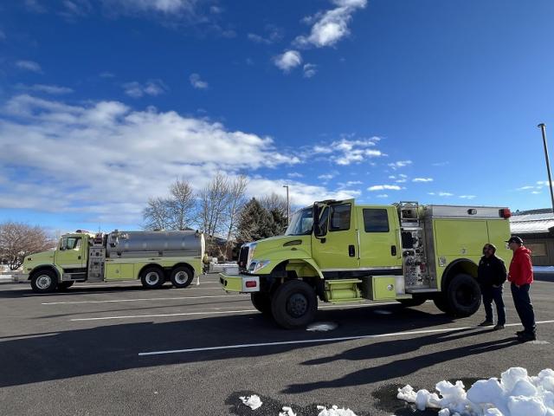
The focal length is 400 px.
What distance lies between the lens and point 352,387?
4895 mm

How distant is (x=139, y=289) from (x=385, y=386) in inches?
675

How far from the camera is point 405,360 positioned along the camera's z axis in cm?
601

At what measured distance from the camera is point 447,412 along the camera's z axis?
4004 mm

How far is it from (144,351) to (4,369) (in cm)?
199

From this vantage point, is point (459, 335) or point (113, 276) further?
point (113, 276)

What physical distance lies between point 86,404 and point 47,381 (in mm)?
1200

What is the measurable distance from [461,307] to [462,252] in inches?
52.4

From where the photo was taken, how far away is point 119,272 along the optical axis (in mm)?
19297

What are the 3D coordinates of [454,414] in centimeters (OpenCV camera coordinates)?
(178, 207, 397)

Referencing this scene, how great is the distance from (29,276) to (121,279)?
13.2 ft

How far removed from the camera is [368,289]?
9.00 m

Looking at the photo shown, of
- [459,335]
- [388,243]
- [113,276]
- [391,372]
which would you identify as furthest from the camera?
[113,276]

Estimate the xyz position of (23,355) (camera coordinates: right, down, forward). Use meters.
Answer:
(-4.24, 2.47, 6.62)

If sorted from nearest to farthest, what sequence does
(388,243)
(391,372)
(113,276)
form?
1. (391,372)
2. (388,243)
3. (113,276)

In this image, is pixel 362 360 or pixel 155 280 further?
pixel 155 280

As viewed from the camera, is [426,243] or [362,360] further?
[426,243]

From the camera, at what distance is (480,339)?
736 centimetres

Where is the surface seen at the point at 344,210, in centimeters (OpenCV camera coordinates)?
(155, 5, 913)

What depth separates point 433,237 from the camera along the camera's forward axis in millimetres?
9711

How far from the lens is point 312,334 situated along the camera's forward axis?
7887mm

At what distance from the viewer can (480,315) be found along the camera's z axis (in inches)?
388

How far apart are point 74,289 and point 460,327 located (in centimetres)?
1882
